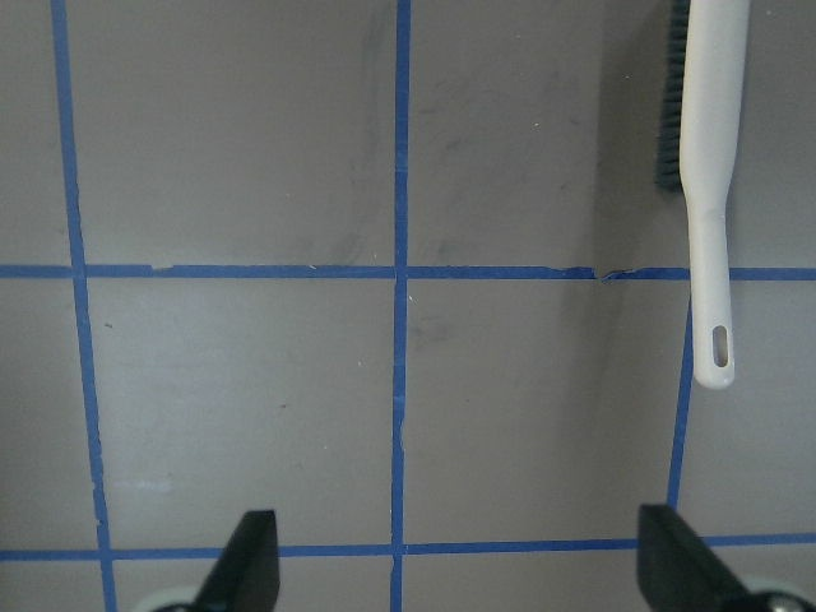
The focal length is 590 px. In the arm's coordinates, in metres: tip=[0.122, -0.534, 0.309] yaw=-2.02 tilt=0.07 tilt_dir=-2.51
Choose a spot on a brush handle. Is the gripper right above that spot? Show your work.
Brush handle: pixel (718, 22)
Spot straight below the gripper: (405, 328)
Error right in the picture: about 0.209 m
Error up in the picture: about 0.207 m
Picture right, in the arm's axes = (cos(yaw), sin(yaw)) = (cos(-2.02), sin(-2.02)) = (-0.434, -0.901)
Picture up, in the arm's axes = (-sin(yaw), cos(yaw)) = (0.901, -0.434)
Move = error right * picture right + error up * picture up = 0.209 * (-0.434, -0.901) + 0.207 * (0.901, -0.434) = (0.096, -0.278) m
Target = tip + move = (0.122, -0.534) + (0.096, -0.278) = (0.218, -0.812) m
Length of the move = sqrt(0.096^2 + (-0.278)^2) = 0.294 m
Lined up (within 0.02 m)? 0.294 >= 0.02, so no
